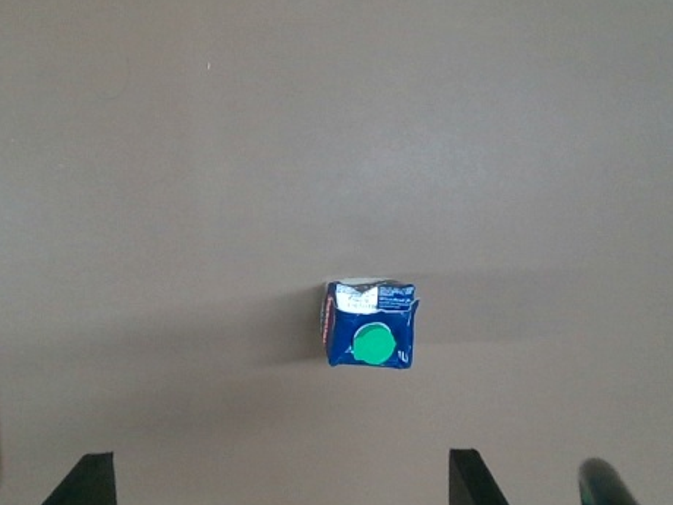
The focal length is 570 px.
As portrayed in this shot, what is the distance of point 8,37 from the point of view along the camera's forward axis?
0.64m

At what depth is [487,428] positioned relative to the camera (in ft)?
2.18

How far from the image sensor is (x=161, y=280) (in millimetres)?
650

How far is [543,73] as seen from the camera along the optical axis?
64.6cm

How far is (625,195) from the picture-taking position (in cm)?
65.4

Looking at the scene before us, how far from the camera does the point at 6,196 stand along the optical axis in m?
0.64

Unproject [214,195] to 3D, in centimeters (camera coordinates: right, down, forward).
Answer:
(-14.0, -6.5, 64.7)

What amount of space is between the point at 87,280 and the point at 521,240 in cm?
50.4

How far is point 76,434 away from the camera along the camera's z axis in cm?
65.5

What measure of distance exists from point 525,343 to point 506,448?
0.414 feet

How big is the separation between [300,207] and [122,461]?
1.204ft

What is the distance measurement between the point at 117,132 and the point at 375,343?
40.0 centimetres

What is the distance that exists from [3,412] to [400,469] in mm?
473

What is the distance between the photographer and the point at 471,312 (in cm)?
65.7

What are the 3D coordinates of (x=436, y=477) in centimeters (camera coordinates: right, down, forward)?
(11.7, 26.5, 66.5)

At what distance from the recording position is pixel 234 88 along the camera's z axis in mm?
641

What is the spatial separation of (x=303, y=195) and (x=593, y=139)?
0.34 m

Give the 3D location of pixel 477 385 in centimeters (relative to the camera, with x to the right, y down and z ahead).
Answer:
(16.3, 15.5, 66.1)
